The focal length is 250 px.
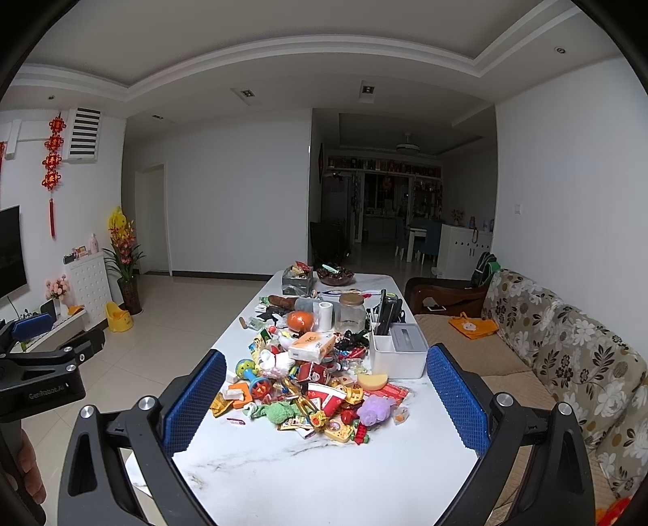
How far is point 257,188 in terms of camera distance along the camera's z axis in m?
3.294

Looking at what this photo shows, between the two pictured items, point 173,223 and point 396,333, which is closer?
point 396,333

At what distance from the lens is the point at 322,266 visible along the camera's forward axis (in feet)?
5.200

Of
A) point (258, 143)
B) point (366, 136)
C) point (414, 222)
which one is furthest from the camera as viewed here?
point (414, 222)

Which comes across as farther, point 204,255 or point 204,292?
point 204,255

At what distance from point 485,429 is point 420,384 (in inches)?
27.54

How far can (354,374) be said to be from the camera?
0.714 meters

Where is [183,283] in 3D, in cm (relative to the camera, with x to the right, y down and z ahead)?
(-224.0, 4.6, 344.4)

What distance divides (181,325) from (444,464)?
259.8cm

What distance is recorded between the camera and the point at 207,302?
288.3 centimetres

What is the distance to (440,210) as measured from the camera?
6.268 metres

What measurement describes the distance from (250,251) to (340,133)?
10.697 feet

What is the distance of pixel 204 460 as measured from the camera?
0.388 m

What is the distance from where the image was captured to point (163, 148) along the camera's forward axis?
3.102 meters

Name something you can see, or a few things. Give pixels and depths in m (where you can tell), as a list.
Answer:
- fuzzy purple ball [376,409]: 0.520 m
- red paper carton [324,398]: 0.551 m
- floral-patterned sofa [567,352]

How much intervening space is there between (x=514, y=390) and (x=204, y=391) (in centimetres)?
157.0

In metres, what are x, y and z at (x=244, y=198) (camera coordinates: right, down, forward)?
(-1.182, -1.201, 3.337)

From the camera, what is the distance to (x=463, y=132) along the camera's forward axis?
3454 mm
